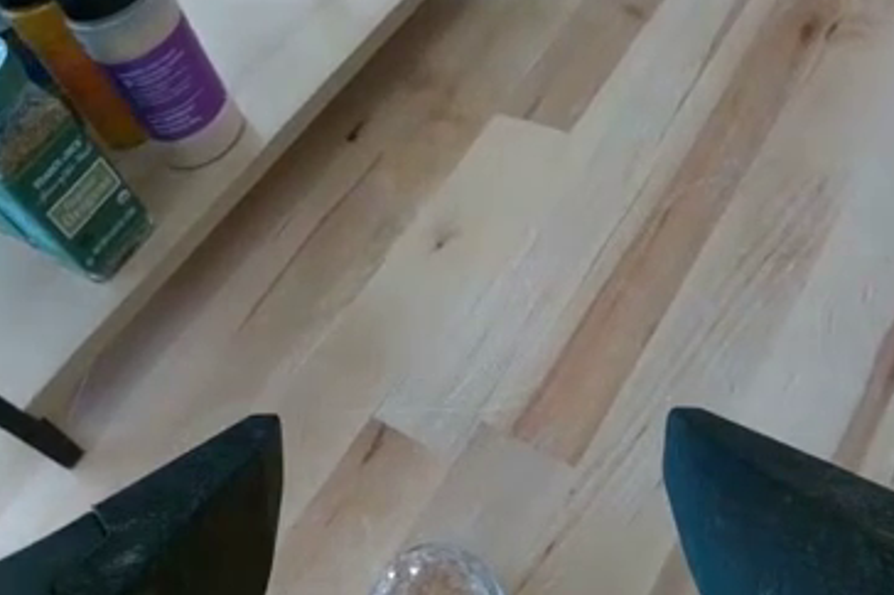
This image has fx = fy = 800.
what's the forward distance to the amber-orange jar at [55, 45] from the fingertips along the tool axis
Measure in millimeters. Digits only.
282
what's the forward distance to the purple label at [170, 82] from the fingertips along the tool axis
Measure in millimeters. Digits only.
283
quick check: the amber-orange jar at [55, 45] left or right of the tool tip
left
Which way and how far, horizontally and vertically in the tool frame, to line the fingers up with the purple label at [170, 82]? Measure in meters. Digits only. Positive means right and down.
(-0.113, -0.030)
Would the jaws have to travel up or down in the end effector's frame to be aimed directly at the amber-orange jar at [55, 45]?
up
